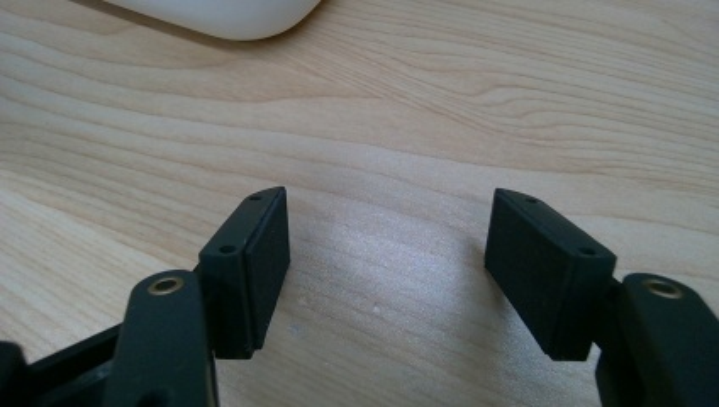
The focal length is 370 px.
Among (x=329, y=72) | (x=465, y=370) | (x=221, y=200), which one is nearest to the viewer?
(x=465, y=370)

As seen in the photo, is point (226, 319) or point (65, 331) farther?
point (65, 331)

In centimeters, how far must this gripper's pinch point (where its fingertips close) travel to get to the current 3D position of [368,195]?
1.1

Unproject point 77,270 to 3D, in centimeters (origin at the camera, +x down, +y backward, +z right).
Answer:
(1.9, -10.4, -8.0)

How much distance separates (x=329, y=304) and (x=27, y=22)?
0.181 m

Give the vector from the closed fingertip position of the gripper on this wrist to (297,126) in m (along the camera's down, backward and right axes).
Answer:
(-0.034, -0.018, -0.030)

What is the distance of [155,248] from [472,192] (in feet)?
0.320

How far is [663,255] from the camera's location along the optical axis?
0.107 metres

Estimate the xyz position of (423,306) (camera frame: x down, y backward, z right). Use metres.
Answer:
(0.028, -0.100, 0.017)

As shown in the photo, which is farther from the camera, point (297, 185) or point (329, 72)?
point (329, 72)

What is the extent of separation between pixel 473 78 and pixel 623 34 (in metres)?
0.074

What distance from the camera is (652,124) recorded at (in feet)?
0.434

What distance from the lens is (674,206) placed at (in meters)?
0.116

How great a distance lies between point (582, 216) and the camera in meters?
0.113

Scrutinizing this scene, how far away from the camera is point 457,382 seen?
0.091m

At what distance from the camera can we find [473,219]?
113 millimetres

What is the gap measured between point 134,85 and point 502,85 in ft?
0.462

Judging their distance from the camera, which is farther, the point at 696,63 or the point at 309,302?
the point at 696,63

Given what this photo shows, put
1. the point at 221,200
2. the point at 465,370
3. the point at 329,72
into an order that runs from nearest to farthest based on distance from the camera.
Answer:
the point at 465,370
the point at 221,200
the point at 329,72

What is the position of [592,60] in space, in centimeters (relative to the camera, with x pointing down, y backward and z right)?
(-5.8, -14.9, 9.5)

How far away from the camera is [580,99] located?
0.138 meters

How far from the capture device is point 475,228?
0.111 m

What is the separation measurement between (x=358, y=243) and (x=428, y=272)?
2.2 cm

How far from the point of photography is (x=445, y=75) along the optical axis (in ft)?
0.471

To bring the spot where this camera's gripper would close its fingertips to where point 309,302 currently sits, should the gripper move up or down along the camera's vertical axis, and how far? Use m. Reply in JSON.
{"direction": "down", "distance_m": 0.020}

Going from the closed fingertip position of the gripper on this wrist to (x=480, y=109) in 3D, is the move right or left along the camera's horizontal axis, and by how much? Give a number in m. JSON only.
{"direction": "right", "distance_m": 0.036}
